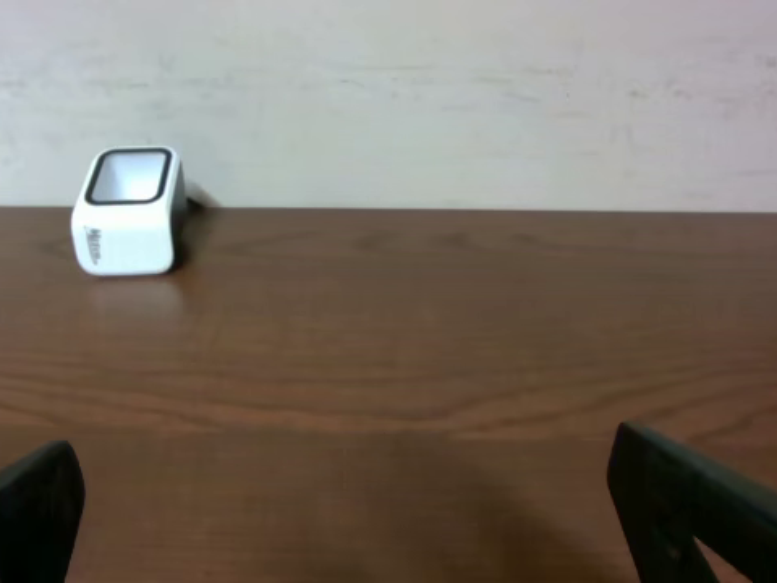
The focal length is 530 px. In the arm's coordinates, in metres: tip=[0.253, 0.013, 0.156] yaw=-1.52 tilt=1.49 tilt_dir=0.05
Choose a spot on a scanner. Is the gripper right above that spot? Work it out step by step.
Scanner: at (130, 212)
Where the gripper would land: below the image
Gap right in the image ≈ -0.179 m
Gap up in the image ≈ 0.360 m
Image right, in the arm's axes = (cos(yaw), sin(yaw)) = (cos(-1.52), sin(-1.52)) = (0.051, -0.999)
Image up, in the arm's axes = (-sin(yaw), cos(yaw)) = (0.999, 0.051)
Move = gap right × image right + gap up × image up = -0.179 × (0.051, -0.999) + 0.360 × (0.999, 0.051) = (0.351, 0.197) m
New position = tip + move = (0.253, 0.013) + (0.351, 0.197) = (0.604, 0.210) m
Distance to move = √(0.351² + 0.197²) = 0.403 m
Lined up (within 0.02 m)? 0.403 ≥ 0.02, so no
